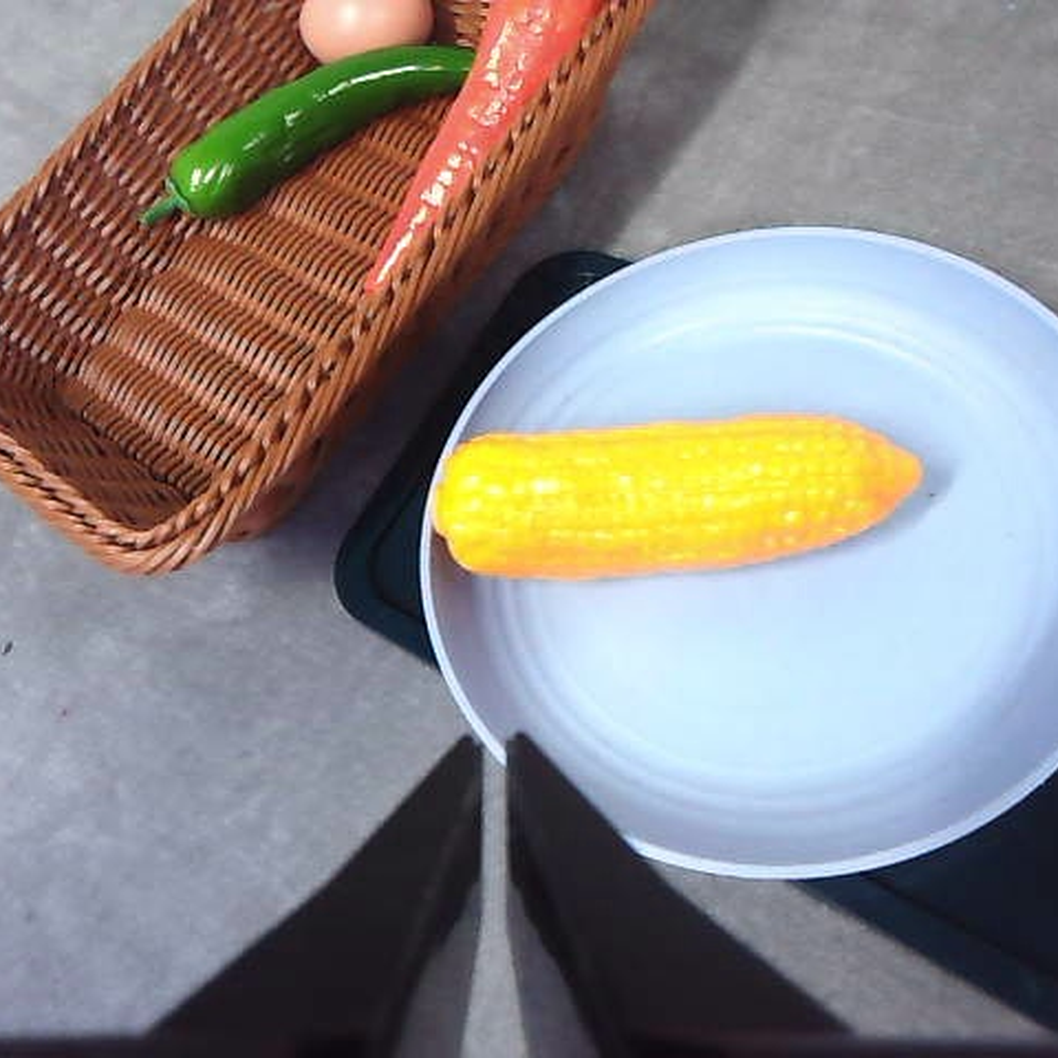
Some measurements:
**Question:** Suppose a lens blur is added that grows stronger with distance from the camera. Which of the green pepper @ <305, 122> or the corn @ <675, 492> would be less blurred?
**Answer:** the corn

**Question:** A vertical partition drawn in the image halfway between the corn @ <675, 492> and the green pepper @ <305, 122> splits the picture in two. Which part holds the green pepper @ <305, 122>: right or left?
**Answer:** left

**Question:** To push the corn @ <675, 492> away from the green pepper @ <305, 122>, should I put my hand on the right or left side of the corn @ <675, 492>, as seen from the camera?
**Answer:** left

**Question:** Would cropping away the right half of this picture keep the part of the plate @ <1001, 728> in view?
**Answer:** no

